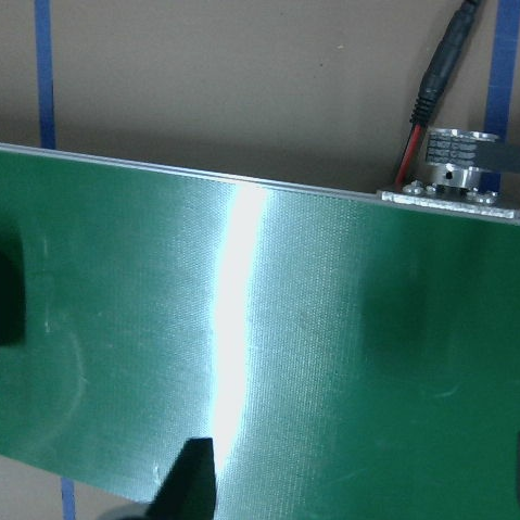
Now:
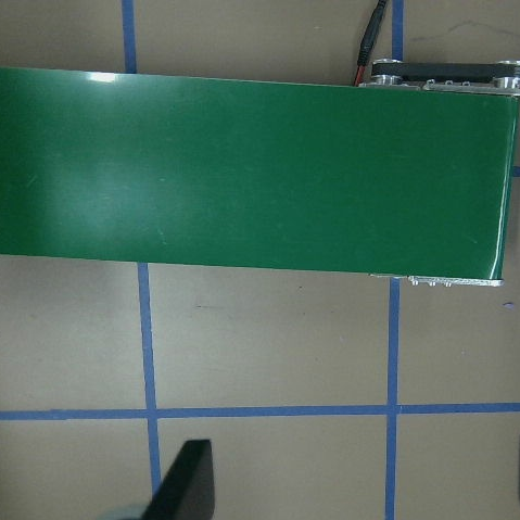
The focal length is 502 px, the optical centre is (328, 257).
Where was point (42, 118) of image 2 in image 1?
out of view
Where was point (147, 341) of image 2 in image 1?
[72, 501]
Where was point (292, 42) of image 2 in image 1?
[294, 74]
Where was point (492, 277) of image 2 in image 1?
out of view
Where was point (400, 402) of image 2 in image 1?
out of view
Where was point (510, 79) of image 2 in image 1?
out of view
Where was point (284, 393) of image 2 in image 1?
out of view
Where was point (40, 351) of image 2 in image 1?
out of view
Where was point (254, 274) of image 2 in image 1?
hidden
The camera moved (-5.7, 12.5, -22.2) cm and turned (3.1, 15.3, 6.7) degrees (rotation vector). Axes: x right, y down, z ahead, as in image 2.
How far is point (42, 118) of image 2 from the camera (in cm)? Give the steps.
Same point in image 1: out of view, so can't triangulate
Depth by eye ~ 39.7 cm
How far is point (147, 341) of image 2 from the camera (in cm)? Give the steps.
Same point in image 1: (72, 501)
Lens distortion: small
Corrected for the turn = (72, 501) rotated by (-3.1, -15.3, -6.7) degrees = (-100, 633)
Disparity in y = 633 - 341 = 292 px
Pixels from centre = 633 - 257 = 376 px
Depth = (focal length * move down - pixels from centre * move ahead) / disparity = (502 * 12.5 - 376 * (-22.2)) / 292 = (6275 - (-8347.2)) / 292 = 14622.2 / 292 = 50.1 cm
